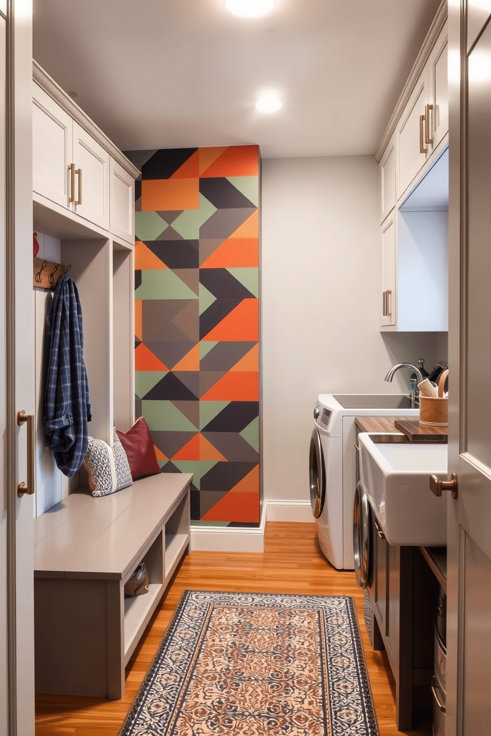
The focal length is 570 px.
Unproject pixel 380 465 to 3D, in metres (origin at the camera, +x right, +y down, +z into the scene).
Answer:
(0.39, 0.28, 1.65)

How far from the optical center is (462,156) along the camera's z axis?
116 centimetres

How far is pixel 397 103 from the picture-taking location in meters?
2.90

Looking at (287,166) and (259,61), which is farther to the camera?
(287,166)

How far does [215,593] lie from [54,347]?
148 centimetres

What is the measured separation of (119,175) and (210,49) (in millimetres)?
1055

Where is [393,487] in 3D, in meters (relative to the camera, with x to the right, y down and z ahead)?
(0.40, 0.32, 1.53)

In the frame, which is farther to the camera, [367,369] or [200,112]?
[367,369]

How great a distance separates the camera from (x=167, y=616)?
267 cm

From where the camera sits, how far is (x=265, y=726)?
6.15 feet

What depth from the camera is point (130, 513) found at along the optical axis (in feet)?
9.00

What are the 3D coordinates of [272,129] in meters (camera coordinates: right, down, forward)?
(0.16, -1.39, 3.31)

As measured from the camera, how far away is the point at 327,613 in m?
2.69

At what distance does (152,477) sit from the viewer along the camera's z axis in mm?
3424

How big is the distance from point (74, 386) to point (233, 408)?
3.50 ft

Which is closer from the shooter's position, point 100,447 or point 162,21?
point 162,21

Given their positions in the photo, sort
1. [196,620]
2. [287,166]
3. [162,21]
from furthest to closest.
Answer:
[287,166]
[196,620]
[162,21]

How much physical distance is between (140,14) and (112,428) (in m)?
1.98

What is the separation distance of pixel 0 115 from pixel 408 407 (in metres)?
3.00

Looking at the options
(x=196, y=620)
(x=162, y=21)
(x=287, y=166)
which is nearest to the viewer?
(x=162, y=21)

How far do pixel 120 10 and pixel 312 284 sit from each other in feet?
7.11

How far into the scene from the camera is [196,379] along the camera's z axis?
3.55 metres

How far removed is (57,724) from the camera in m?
1.90
